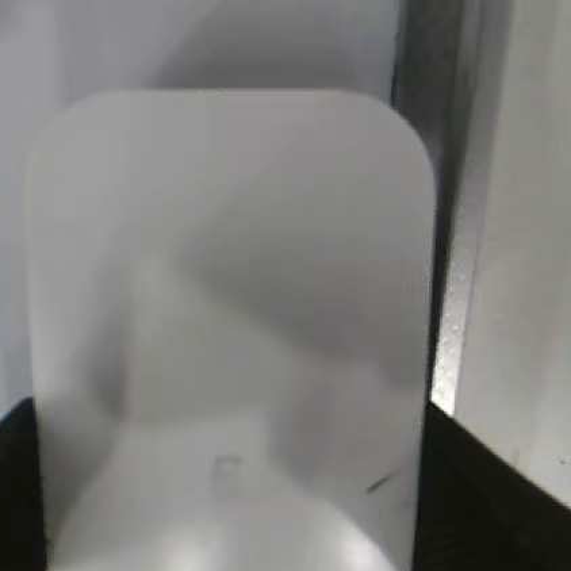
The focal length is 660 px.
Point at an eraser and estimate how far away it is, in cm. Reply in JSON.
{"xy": [227, 366], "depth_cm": 10.2}
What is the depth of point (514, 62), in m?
0.118
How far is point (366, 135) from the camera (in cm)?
9.5
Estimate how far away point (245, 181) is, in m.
0.097
